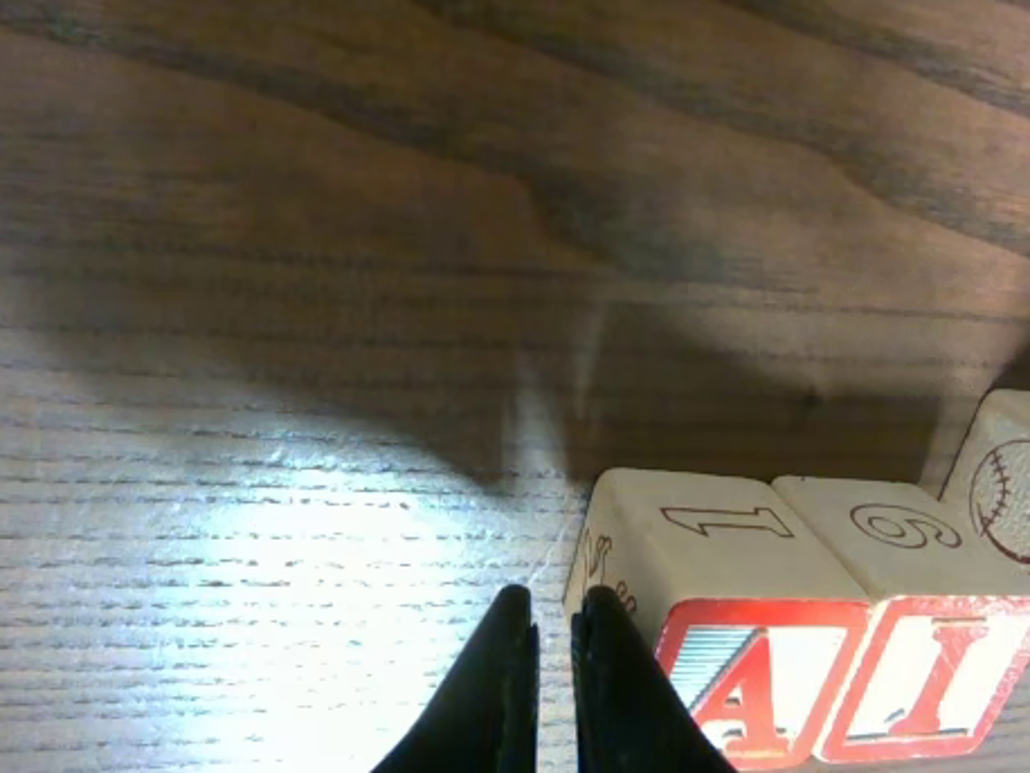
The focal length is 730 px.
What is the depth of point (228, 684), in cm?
11.1
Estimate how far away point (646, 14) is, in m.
0.087
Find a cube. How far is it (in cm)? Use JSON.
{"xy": [741, 596], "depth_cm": 8.7}
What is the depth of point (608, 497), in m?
0.107
